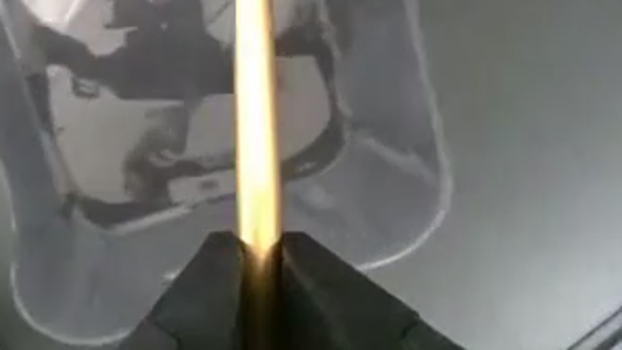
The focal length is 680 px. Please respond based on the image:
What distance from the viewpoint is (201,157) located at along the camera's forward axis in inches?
10.53

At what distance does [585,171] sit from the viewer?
313 millimetres

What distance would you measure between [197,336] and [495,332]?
277mm

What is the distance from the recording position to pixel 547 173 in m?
0.31

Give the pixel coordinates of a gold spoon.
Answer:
(245, 9)

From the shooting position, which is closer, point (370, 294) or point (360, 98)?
point (370, 294)

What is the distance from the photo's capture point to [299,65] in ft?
0.88

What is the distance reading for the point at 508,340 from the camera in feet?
1.07

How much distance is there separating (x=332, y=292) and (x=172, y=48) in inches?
7.46

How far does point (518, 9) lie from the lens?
286mm

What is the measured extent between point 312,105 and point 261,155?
0.18 meters

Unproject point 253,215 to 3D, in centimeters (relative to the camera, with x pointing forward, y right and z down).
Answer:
(9.6, -0.8, 0.6)

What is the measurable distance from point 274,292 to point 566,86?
238mm

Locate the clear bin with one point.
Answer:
(197, 73)

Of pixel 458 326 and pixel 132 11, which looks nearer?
pixel 132 11

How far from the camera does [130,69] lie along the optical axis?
0.25 metres

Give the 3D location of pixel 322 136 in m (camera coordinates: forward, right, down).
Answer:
(0.279, 0.004, -0.016)

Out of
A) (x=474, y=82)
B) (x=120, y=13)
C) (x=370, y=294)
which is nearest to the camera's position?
(x=370, y=294)

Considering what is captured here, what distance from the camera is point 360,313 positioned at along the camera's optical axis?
7.9cm
